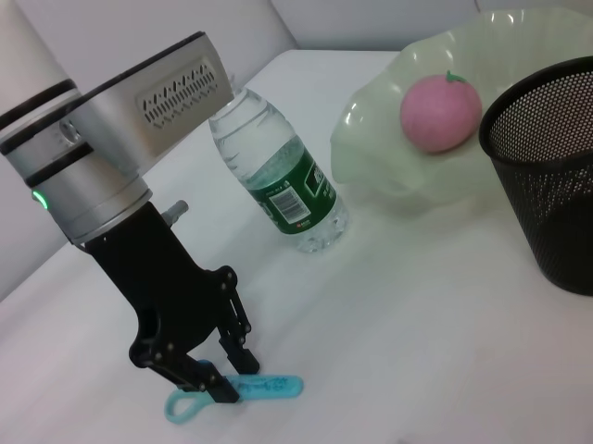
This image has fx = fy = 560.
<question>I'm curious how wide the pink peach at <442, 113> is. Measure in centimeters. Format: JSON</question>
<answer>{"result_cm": 6.5}</answer>
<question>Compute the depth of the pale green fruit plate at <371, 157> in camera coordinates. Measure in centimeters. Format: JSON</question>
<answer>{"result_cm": 49.0}</answer>
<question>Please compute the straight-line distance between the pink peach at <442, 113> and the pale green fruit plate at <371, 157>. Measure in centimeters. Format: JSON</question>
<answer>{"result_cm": 7.4}</answer>
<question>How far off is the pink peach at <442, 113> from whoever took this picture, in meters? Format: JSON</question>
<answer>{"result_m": 0.445}</answer>
